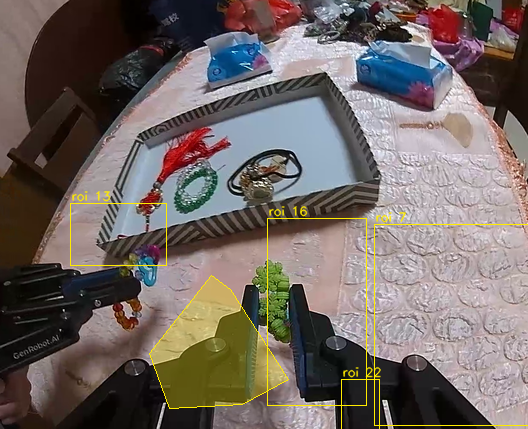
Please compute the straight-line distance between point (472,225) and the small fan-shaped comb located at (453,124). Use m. ~0.152 m.
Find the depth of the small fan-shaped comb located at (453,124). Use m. ~0.261 m.
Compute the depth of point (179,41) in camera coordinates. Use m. ~0.756 m.
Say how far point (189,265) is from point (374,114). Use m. ~0.297 m.
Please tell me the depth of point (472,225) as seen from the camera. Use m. ~0.192 m.
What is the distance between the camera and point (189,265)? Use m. ~0.263 m.
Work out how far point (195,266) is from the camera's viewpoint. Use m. ~0.260 m.
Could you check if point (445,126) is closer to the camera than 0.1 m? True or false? False.
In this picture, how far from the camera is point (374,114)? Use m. ~0.314 m.
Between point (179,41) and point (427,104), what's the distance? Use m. ~0.845 m.
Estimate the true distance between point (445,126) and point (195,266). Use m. ~0.347 m.
